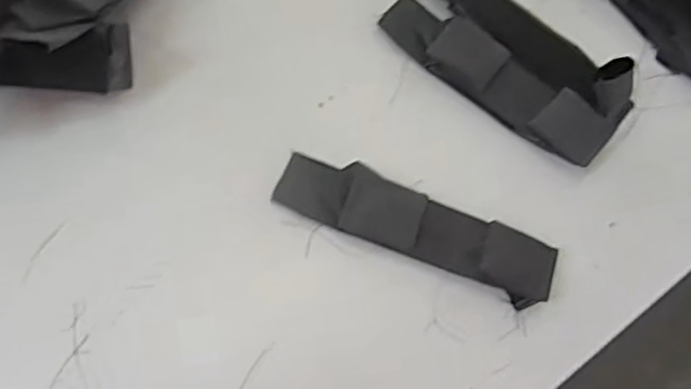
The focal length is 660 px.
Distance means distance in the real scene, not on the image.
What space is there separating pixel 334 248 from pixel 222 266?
76mm

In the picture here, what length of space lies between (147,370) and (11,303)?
99 mm

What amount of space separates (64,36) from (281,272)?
20.3 centimetres

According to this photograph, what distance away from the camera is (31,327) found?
1.368ft

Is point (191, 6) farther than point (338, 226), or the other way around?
point (191, 6)

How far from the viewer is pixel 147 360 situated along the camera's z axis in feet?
1.359

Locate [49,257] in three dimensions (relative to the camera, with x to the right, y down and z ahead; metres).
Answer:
(-0.196, 0.041, 0.439)

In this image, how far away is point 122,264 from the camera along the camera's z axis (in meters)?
0.435

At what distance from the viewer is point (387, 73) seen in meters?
0.521

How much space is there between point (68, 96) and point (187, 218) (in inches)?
5.17

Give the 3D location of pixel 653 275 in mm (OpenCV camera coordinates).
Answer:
(225, 59, 484)

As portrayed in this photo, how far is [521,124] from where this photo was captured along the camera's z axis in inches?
19.81

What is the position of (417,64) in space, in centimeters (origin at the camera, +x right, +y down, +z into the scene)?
(5.7, -10.3, 52.4)

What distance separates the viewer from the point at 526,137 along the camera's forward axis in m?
0.501

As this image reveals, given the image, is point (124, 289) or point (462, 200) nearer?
point (124, 289)

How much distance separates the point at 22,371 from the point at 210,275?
4.94 inches

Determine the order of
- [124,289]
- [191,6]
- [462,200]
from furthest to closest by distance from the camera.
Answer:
[191,6]
[462,200]
[124,289]

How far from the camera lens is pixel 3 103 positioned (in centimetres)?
47.6

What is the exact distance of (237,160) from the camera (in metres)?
0.476

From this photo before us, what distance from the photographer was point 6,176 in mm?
459

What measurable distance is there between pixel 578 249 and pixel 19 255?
0.384 metres

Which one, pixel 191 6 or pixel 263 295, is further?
pixel 191 6

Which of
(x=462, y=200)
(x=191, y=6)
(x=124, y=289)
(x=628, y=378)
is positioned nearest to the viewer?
(x=124, y=289)
